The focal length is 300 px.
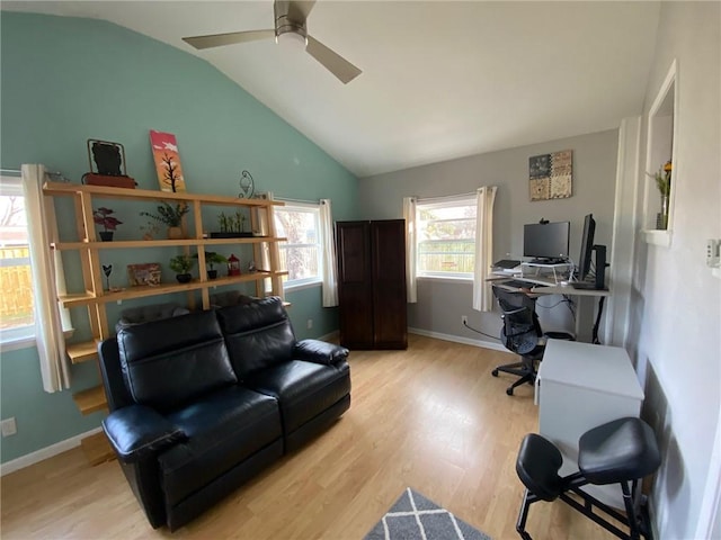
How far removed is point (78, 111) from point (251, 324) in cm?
198

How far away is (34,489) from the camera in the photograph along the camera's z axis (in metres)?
1.82

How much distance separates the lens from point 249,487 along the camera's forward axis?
1.79 meters

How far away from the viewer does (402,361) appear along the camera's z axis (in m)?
3.45

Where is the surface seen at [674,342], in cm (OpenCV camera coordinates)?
(148, 34, 140)

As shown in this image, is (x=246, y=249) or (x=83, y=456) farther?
(x=246, y=249)

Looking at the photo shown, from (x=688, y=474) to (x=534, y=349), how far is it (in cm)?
161

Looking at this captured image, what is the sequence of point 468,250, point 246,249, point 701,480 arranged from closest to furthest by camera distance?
point 701,480, point 246,249, point 468,250

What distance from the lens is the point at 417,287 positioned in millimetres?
4238

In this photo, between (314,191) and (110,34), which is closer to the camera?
(110,34)

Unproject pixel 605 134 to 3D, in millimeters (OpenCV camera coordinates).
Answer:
(2340, -1296, 2824)

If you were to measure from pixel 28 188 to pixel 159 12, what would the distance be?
60.4 inches

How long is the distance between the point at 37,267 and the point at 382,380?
2808 mm

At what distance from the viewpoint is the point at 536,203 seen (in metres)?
3.23

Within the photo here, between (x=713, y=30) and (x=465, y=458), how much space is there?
2356 millimetres

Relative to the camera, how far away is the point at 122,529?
1551 millimetres

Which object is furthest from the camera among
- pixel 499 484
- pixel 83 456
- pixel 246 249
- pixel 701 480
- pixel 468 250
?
pixel 468 250

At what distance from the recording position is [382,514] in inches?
62.3

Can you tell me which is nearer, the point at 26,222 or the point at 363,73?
the point at 26,222

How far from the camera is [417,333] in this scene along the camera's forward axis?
432 centimetres

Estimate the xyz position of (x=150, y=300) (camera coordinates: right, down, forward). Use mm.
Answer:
(-1812, 267, 2551)

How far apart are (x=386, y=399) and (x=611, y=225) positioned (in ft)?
8.94

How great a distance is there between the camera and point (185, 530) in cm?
153
